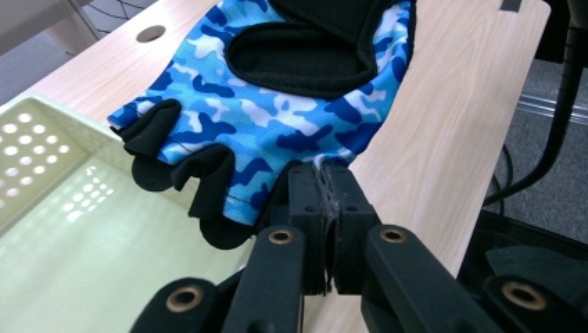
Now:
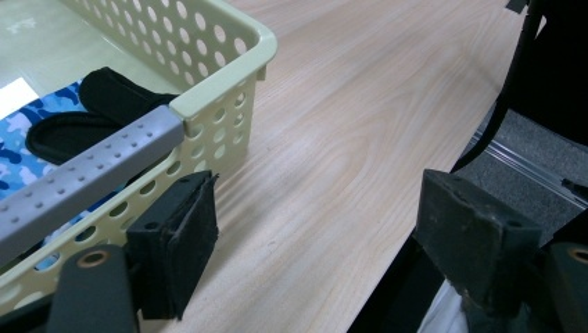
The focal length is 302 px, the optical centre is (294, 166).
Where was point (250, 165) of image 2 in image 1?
hidden
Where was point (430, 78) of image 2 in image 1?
[434, 129]
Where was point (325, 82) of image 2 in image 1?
hidden
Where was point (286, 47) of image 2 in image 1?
hidden
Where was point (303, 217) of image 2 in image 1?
[339, 324]
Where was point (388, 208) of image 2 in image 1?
hidden
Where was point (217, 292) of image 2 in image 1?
out of view
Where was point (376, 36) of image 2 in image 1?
hidden
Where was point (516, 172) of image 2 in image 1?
[584, 129]
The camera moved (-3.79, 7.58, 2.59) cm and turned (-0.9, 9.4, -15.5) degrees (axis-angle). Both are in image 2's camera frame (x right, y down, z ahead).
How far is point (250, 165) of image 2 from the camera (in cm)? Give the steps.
Same point in image 1: hidden, so can't triangulate
Estimated depth ~ 20.0 cm
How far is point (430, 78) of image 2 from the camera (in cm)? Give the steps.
Same point in image 1: (434, 129)
Lens distortion: small
With the camera's turn undone = (434, 129) rotated by (0.9, -9.4, 15.5) degrees = (383, 157)
Disparity in y = 157 - 78 = 79 px
Pixels from centre = 157 - 166 = -9 px
Depth = (focal length * move down - pixels from centre * move ahead) / disparity = (302 * 7.58 - (-9) * 2.59) / 79 = (2289.16 - (-23.31)) / 79 = 2312.47 / 79 = 29.3 cm
